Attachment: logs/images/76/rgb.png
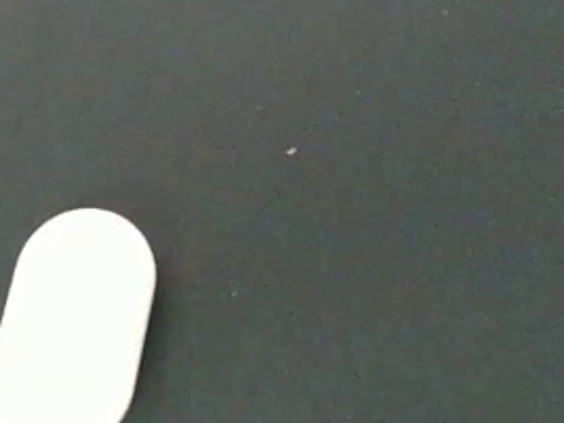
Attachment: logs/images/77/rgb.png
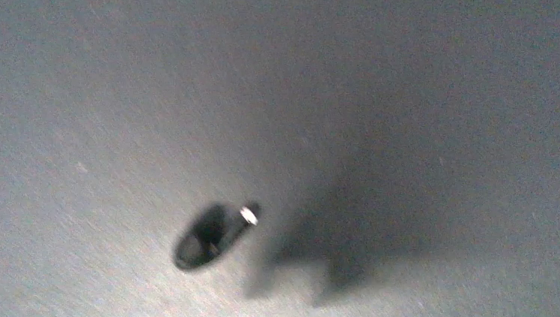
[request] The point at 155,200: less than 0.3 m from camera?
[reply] yes
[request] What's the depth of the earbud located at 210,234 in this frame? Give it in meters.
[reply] 0.120 m
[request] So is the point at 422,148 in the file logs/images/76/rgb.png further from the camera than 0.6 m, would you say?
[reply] no
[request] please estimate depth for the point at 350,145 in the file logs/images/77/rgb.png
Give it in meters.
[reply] 0.112 m
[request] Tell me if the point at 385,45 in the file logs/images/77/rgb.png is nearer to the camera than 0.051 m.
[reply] no
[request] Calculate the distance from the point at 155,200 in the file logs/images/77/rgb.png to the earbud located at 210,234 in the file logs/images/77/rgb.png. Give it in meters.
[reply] 0.025 m
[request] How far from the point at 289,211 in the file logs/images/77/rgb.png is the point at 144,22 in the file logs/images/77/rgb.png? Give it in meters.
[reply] 0.083 m
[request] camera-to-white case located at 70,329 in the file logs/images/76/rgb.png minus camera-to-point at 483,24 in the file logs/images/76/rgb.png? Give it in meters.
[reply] -0.044 m
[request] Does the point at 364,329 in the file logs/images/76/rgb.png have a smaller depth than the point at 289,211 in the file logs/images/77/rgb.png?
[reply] no
